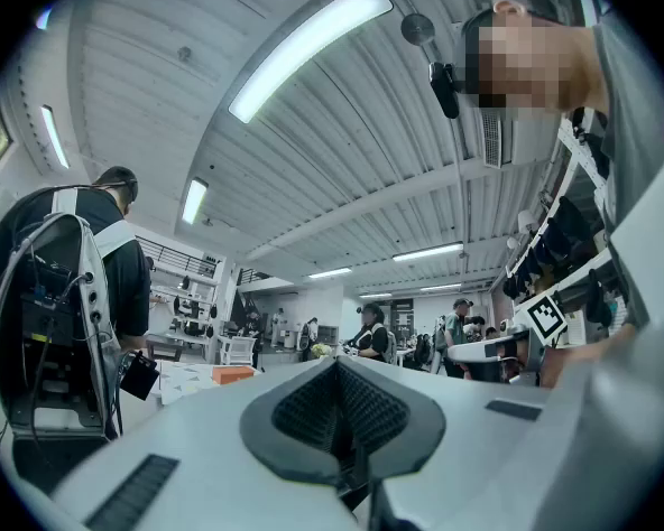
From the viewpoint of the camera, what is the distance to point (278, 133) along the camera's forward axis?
4.601 feet

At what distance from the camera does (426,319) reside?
5.17 meters

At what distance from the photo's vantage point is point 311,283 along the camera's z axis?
17.941ft

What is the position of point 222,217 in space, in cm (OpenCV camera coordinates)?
(-204.9, -90.5, 280.2)

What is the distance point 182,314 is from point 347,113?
4020 millimetres

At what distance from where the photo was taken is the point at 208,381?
2.557 ft

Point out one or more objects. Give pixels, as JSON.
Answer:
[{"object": "table", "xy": [184, 381]}]

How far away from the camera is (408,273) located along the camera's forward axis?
4.70 meters

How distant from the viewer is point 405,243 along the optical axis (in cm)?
322.2

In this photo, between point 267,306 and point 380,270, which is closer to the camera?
point 380,270

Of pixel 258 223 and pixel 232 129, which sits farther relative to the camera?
pixel 258 223

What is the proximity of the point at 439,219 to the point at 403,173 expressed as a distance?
1.13m

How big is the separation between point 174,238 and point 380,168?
14.624 ft

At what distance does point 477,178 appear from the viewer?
1545 mm

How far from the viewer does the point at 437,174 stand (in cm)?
156.5

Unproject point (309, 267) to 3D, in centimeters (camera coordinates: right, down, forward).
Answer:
(-66.1, 4.8, 483.0)

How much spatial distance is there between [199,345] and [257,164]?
4.60m

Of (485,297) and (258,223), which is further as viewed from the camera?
(485,297)
